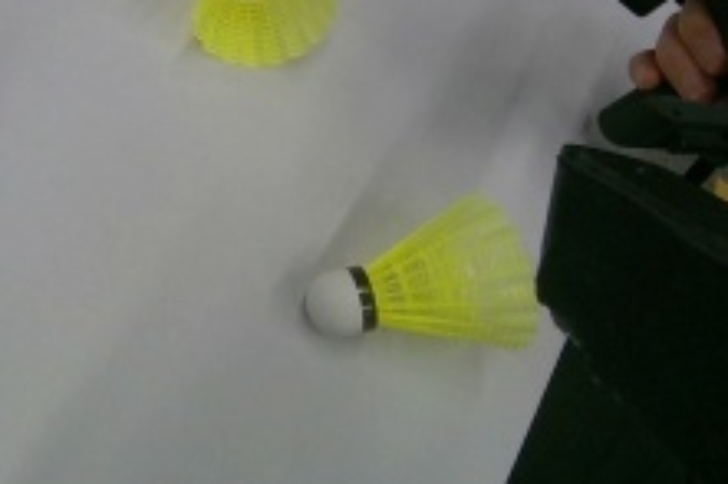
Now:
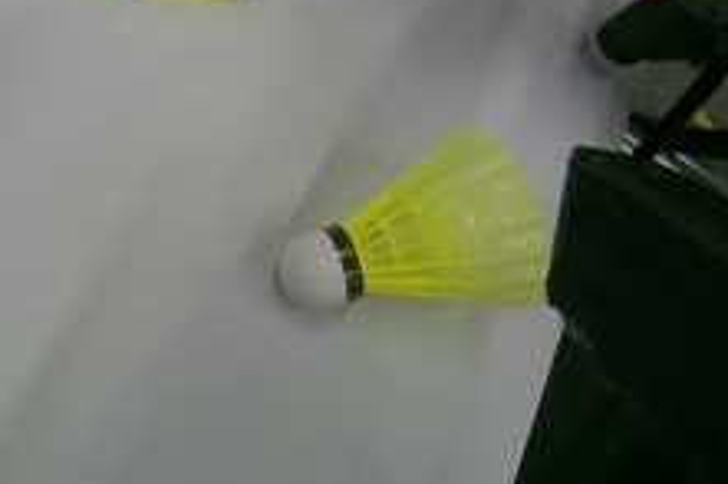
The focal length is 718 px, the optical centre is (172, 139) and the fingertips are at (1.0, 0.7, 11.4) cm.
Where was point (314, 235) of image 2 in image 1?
[338, 273]
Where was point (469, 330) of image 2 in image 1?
[467, 364]
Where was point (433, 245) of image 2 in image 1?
[438, 289]
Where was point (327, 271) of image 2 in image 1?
[347, 305]
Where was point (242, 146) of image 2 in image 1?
[281, 194]
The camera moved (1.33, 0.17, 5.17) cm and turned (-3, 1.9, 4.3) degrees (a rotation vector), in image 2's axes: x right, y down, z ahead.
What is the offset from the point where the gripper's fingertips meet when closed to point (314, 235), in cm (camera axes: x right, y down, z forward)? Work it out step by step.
Match in image 1: (338, 273)
Lens distortion: small, but the point shifts too little to triangulate reliably
Estimated depth ≈ 24.2 cm
Right of the camera = (x − centre x) × depth ÷ focal length = (314 − 172) × 24.2 ÷ 718 = 4.8 cm
Down from the camera = (y − centre y) × depth ÷ focal length = (235 − 139) × 24.2 ÷ 718 = 3.2 cm
Offset = (right, down, depth) − fingertips = (4.8, 3.2, 24.2) − (1.0, 0.7, 11.4) = (3.8, 2.5, 12.8) cm
Between the fingers? no
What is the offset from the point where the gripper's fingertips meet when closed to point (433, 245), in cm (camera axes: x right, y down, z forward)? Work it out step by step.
Match in image 1: (438, 289)
Lens distortion: small, but the point shifts too little to triangulate reliably
Estimated depth ≈ 23.3 cm
Right of the camera = (x − centre x) × depth ÷ focal length = (433 − 172) × 23.3 ÷ 718 = 8.5 cm
Down from the camera = (y − centre y) × depth ÷ focal length = (245 − 139) × 23.3 ÷ 718 = 3.4 cm
Offset = (right, down, depth) − fingertips = (8.5, 3.4, 23.3) − (1.0, 0.7, 11.4) = (7.5, 2.7, 11.9) cm
Between the fingers? no
